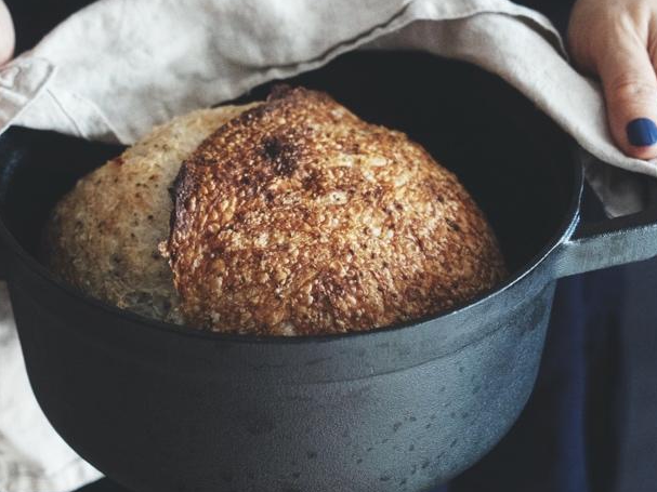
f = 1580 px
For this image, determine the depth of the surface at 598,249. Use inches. ~25.1 inches
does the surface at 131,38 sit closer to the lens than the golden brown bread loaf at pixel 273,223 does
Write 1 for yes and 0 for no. 0
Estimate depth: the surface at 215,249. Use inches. ~25.6 inches
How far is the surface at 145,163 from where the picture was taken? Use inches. ~27.5 inches
